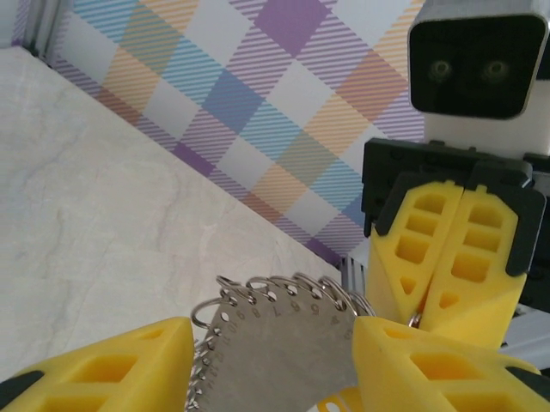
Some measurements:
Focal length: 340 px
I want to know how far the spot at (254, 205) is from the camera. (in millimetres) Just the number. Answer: 736
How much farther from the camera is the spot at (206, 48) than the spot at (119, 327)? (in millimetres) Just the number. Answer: 220
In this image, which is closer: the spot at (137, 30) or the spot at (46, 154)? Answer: spot at (46, 154)
